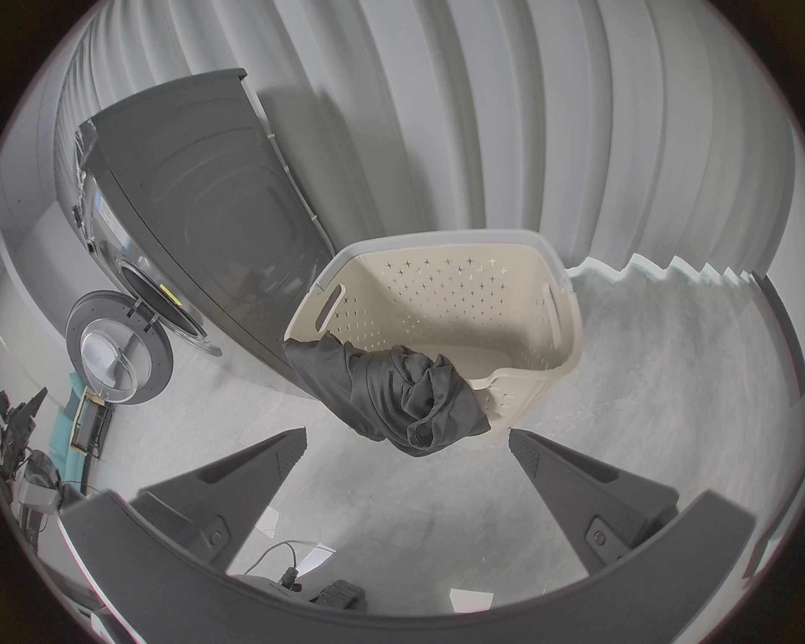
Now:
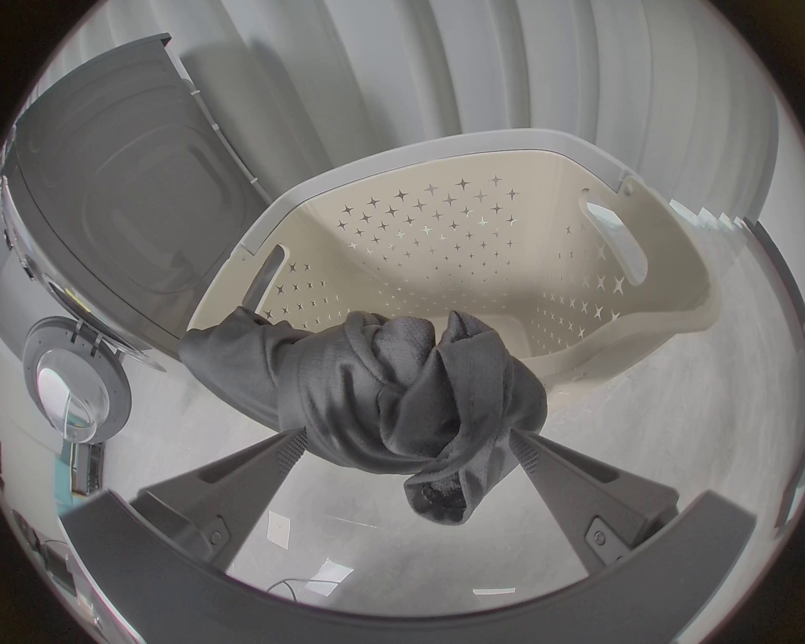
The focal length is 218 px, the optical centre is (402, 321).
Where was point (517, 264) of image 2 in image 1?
[506, 316]
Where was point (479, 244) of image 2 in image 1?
[479, 299]
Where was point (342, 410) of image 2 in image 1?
[386, 393]
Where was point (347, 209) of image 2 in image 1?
[389, 265]
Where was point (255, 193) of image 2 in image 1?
[314, 229]
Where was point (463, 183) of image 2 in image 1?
[470, 260]
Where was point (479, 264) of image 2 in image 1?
[478, 313]
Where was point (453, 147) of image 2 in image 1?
[465, 236]
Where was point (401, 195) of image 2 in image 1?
[427, 262]
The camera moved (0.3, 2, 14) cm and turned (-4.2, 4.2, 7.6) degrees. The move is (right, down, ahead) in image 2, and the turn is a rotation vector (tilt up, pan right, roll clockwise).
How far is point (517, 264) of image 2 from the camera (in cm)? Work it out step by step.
Same point in image 1: (506, 316)
Lens distortion: too large to triangulate
Depth by eye: about 31.9 cm
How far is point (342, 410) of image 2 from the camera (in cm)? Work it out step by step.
Same point in image 1: (386, 393)
Lens distortion: small
Without the rotation = (386, 393) rotated by (4.2, -4.2, -7.6) degrees = (379, 379)
Shift in x = 379 - 342 = 37 px
Pixels from centre = 379 - 402 = -23 px
Depth = (focal length * move right - pixels from centre * move ahead) / shift = (218 * 0.3 - (-23) * 14) / 37 = (65.4 - (-322)) / 37 = 387.4 / 37 = 10.5 cm
